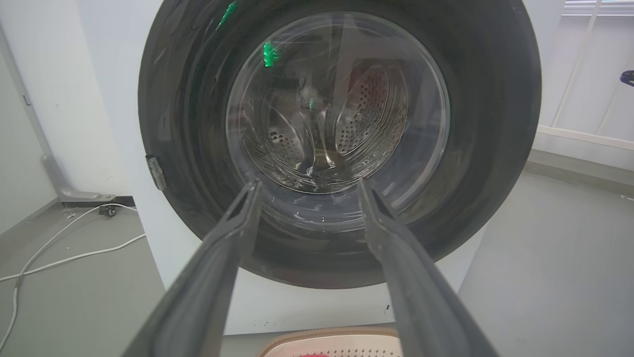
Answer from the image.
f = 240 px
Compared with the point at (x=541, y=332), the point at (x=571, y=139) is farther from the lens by 87.2 cm.
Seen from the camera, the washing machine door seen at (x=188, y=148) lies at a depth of 31.8 cm.
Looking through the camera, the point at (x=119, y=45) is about 28.0 cm away.
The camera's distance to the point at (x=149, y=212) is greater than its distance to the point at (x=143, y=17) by 11.1 cm.
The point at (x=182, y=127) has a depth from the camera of 30.4 cm.
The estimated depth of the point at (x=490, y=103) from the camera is 29.0 cm.
